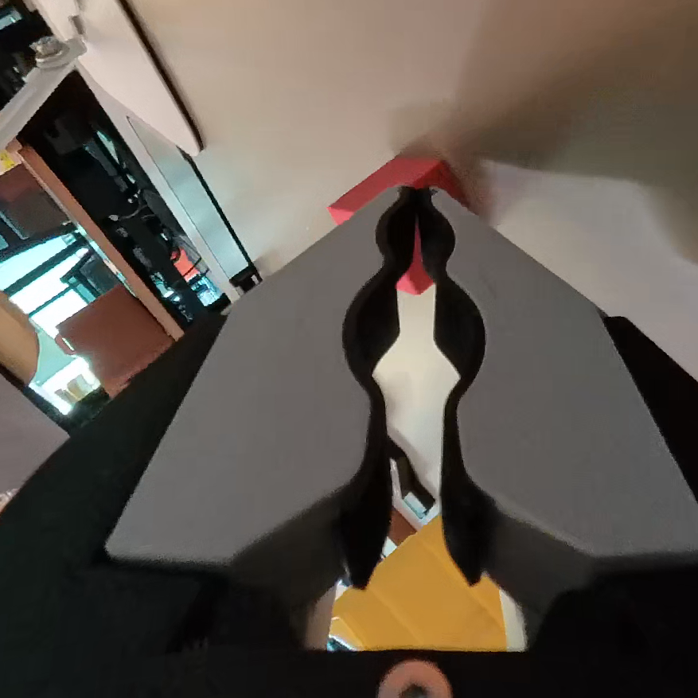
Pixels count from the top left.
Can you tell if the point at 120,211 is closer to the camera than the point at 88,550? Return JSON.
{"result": false}
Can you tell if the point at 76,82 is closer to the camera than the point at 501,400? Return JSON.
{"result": false}
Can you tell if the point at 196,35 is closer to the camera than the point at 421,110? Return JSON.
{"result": false}
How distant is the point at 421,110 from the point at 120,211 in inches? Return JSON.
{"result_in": 70.4}
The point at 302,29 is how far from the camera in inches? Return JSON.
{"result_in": 6.5}
